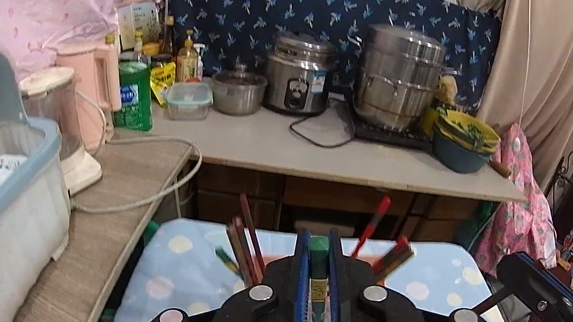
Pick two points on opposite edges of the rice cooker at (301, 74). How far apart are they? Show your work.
Physical span ~ 22.0 cm
Edges: (266, 70), (331, 78)
Span in pixels = sqrt((331 - 266)**2 + (78 - 70)**2) = 65 px
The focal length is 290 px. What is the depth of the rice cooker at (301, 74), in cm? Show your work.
Depth = focal length * physical span / span in pixels = 290 * 22.0 / 65 = 98.2 cm
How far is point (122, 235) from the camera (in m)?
0.39
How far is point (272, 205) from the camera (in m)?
0.93
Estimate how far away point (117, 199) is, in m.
0.45
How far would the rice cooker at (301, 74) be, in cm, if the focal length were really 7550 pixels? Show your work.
Depth = focal length * physical span / span in pixels = 7550 * 22.0 / 65 = 2555.4 cm
